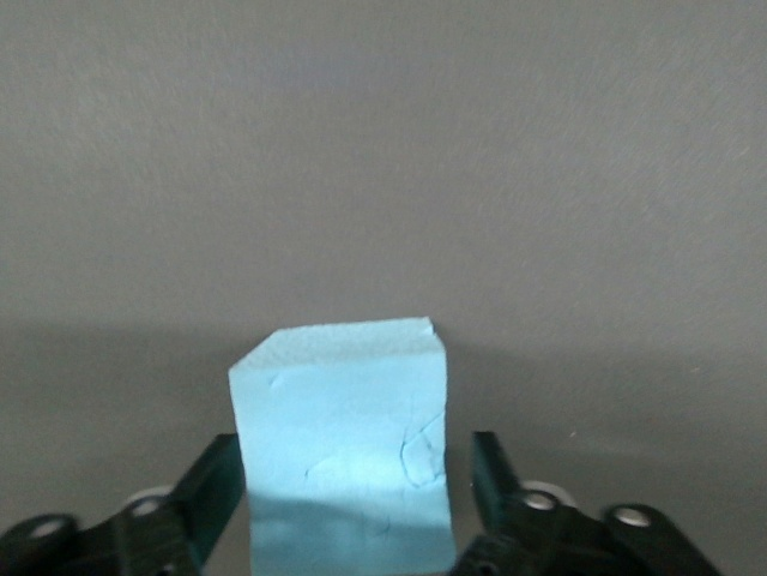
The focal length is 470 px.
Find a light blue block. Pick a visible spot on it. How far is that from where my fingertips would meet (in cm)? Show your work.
Where the fingertips would meet: pixel (358, 469), depth ≈ 16.4 cm
Light blue block: pixel (339, 402), depth ≈ 13.2 cm
Ahead = object depth − fingertip depth = 13.2 − 16.4 = -3.2 cm
Right of the fingertips ≈ -0.3 cm
Down from the fingertips ≈ -3.1 cm
Total distance = √(ahead² + right² + down²) = √((-3.2)² + (-0.3)² + (-3.1)²) = 4.5 cm
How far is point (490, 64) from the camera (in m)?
0.17
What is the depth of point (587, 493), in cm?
19.0
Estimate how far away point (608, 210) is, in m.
0.18
